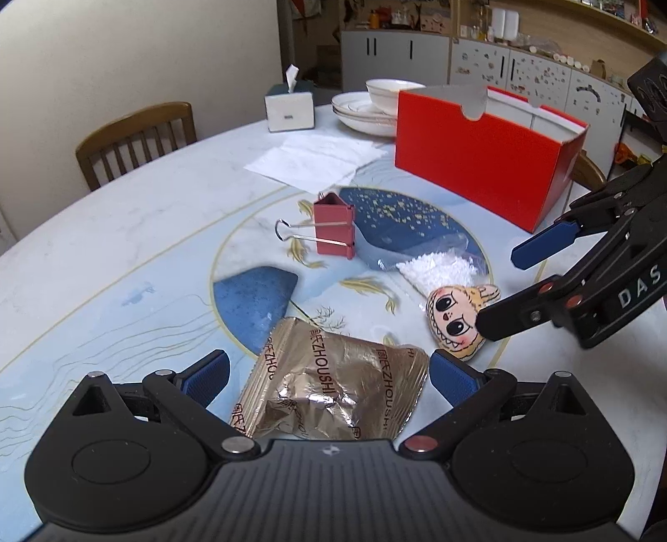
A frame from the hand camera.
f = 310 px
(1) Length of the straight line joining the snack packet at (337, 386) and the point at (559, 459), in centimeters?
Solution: 11.0 cm
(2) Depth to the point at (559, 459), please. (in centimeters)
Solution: 4.2 cm
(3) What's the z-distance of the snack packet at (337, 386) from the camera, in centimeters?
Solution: 14.2 cm
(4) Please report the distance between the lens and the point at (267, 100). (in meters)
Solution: 0.483 m
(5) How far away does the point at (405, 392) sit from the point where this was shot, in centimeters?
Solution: 16.2 cm
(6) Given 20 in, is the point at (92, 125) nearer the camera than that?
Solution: no
